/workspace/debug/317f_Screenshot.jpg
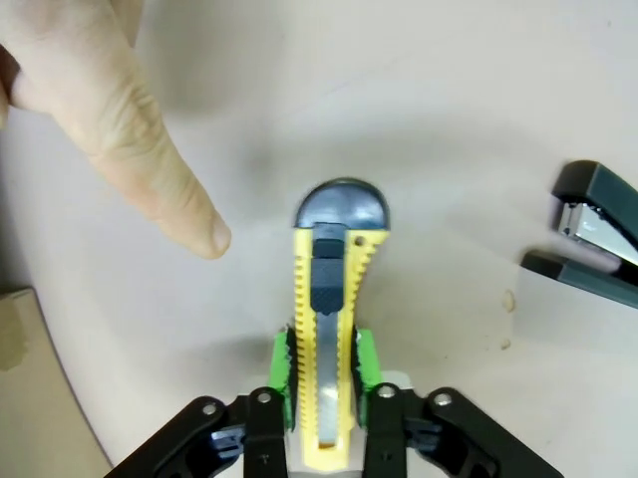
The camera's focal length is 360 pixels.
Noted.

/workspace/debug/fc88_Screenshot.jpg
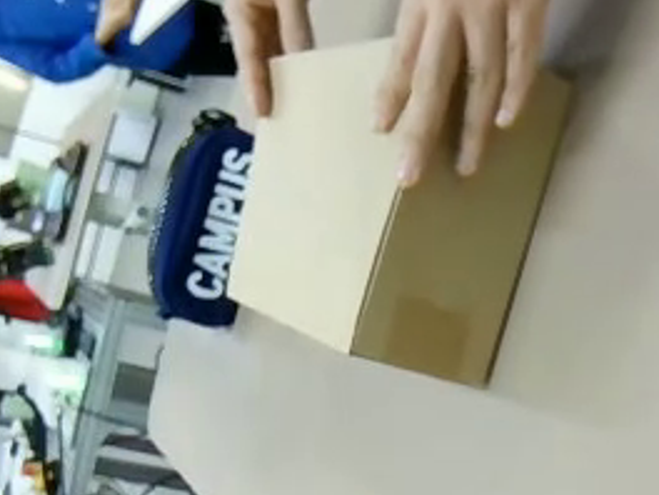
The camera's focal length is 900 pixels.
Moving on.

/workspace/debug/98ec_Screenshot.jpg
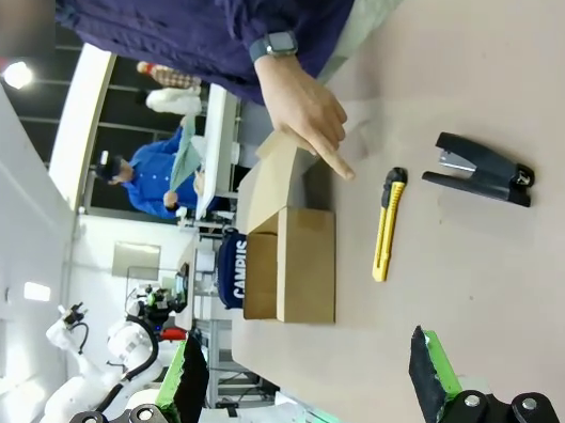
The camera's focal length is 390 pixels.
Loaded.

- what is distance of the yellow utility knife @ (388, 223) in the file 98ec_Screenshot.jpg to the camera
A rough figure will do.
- Around 47 centimetres.
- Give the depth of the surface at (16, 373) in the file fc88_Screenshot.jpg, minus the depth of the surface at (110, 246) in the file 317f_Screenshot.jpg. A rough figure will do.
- 232 centimetres.
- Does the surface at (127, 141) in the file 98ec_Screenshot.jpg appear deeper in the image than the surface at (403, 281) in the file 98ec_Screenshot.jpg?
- Yep.
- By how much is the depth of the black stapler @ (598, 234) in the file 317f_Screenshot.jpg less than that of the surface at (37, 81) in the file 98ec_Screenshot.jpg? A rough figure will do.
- 588 centimetres.
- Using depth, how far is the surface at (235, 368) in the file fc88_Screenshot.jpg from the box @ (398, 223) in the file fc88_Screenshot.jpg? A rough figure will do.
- Around 46 centimetres.
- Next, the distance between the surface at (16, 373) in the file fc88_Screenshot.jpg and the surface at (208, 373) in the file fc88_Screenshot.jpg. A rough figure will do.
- Around 168 centimetres.
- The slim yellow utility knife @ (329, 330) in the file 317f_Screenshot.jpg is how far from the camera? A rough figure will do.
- Around 14 centimetres.
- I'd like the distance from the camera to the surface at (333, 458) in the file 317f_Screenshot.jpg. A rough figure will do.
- Around 16 centimetres.
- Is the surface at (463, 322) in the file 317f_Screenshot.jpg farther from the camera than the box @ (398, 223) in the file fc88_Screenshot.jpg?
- Nope.
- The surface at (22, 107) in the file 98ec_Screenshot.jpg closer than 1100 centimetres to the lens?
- Yep.
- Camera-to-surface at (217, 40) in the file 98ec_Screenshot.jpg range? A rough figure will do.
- Around 69 centimetres.
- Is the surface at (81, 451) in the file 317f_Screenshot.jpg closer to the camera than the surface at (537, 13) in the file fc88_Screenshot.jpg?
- Yep.
